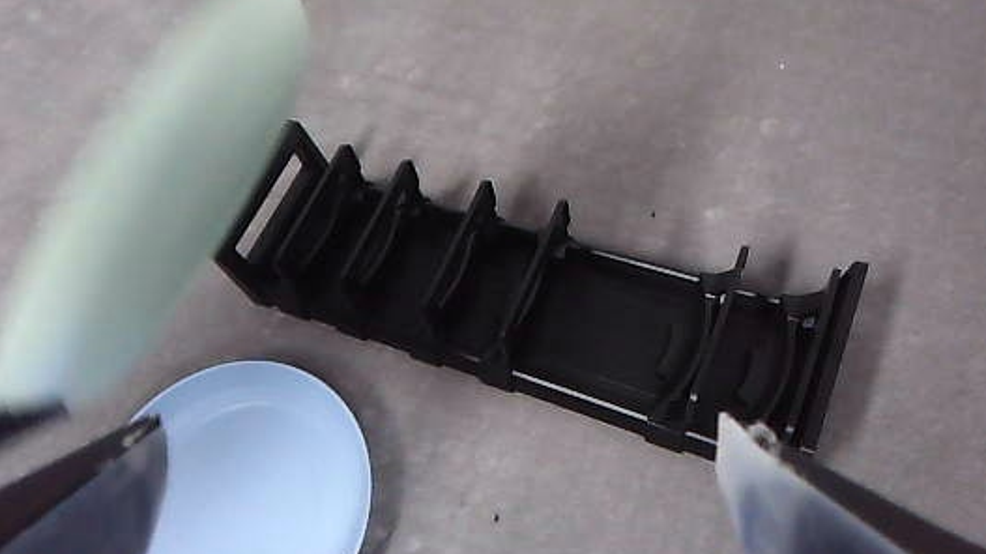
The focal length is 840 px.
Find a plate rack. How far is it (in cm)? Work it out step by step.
Position in the image: (549, 296)
Edge pixels: (512, 391), (558, 202)
Size in the image = sqrt((558 - 512)**2 + (391 - 202)**2) = 195 px
True size ~ 12.7 cm
Distance from the camera = focal length * true size / size in the image = 840 * 12.7 / 195 = 54.7 cm
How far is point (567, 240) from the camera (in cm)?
57.7
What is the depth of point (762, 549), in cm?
12.1
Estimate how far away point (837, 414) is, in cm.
50.7
